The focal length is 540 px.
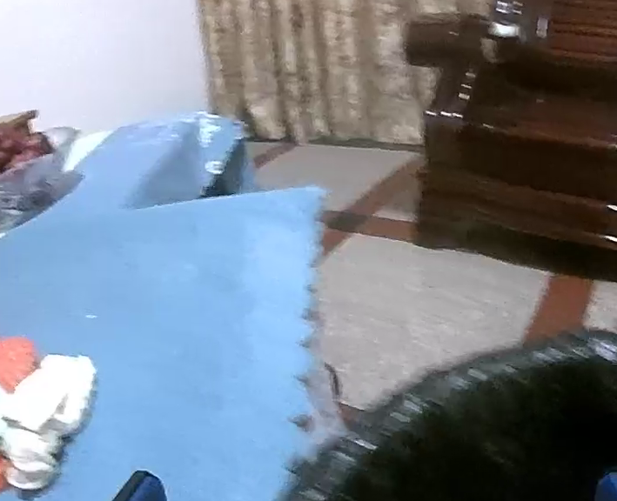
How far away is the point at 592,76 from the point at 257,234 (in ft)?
4.737

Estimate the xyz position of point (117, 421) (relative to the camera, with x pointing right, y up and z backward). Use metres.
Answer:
(-0.133, -0.112, -0.336)

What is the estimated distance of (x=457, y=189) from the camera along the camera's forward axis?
52.93 inches

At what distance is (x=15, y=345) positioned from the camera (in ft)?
1.264

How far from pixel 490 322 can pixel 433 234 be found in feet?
1.273

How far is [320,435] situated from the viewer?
1.051ft

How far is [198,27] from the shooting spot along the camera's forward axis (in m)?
2.614

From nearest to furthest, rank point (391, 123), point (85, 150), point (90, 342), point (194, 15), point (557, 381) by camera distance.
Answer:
point (557, 381) → point (90, 342) → point (85, 150) → point (391, 123) → point (194, 15)

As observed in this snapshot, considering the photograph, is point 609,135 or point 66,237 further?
point 609,135

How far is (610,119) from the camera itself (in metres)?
1.257

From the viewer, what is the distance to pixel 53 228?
660 mm

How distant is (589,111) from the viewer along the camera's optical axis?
1.339 metres

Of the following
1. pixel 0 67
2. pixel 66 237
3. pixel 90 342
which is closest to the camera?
pixel 90 342

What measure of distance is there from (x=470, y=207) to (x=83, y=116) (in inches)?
66.52

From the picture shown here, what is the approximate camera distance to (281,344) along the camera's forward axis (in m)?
0.385

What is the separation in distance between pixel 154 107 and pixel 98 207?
1907mm

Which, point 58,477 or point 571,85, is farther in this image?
point 571,85

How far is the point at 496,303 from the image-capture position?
1202 mm

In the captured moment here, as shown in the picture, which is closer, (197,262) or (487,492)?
(487,492)

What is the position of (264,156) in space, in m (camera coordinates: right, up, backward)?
(-0.210, 0.446, -2.504)

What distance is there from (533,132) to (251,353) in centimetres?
104.9

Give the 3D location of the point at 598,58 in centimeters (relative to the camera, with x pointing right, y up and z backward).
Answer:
(89.1, 64.5, -145.3)

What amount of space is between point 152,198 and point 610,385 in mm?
723
